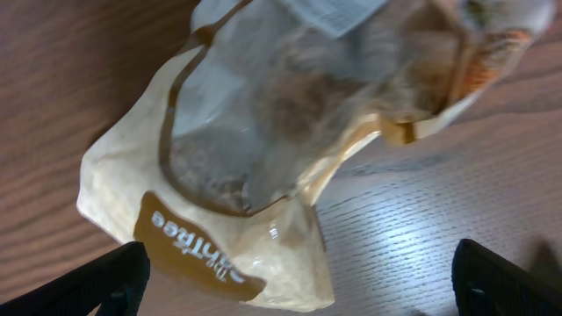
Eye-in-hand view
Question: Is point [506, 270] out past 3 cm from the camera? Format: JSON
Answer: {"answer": true}

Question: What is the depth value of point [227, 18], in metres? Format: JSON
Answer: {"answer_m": 0.128}

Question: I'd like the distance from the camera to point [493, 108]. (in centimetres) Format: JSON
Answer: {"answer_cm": 14.5}

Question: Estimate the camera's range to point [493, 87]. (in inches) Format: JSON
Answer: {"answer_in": 5.6}

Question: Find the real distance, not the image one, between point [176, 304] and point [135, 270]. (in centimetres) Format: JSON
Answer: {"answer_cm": 11.6}

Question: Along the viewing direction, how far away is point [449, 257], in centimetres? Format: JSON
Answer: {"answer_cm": 17.0}

